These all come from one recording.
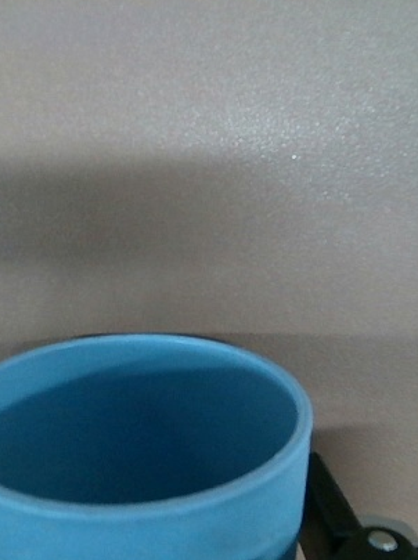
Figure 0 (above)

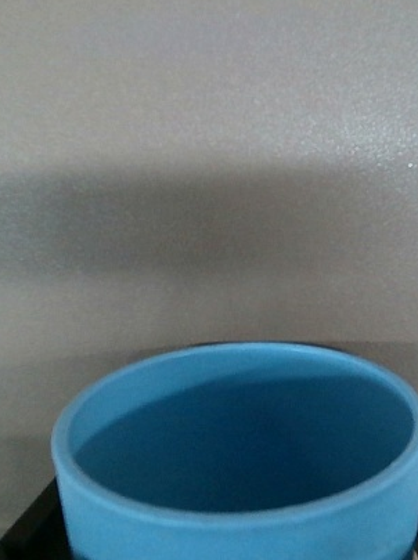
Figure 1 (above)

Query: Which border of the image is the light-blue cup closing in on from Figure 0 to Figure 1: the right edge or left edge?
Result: right edge
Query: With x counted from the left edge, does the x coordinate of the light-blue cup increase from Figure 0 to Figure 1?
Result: yes
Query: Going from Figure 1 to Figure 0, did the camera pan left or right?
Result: right
